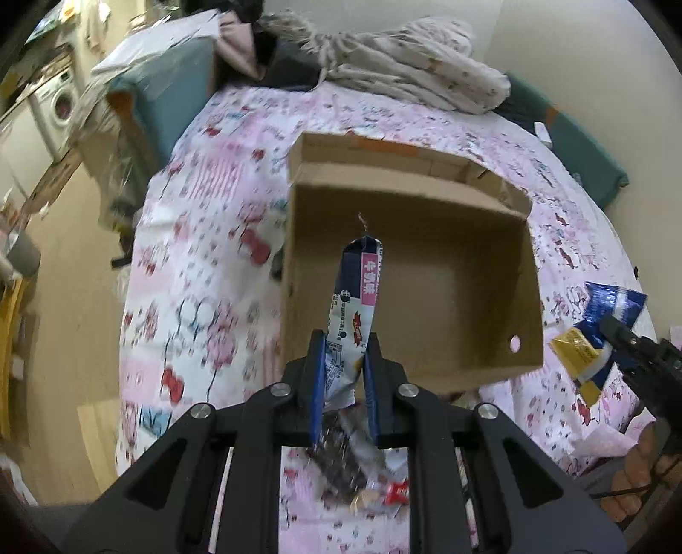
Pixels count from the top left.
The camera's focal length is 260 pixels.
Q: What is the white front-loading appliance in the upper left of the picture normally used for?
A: It is normally used for washing clothes.
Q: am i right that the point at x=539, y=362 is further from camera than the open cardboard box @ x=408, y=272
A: No.
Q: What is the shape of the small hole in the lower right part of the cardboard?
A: The hole is oval.
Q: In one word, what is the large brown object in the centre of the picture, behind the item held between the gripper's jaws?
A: Box
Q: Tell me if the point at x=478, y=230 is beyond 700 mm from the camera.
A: No.
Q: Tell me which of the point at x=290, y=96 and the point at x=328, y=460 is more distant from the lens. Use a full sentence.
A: Of the point at x=290, y=96 and the point at x=328, y=460, the one farther from the camera is the point at x=290, y=96.
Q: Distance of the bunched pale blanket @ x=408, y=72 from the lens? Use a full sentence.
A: From the lens, the bunched pale blanket @ x=408, y=72 is about 705 mm away.
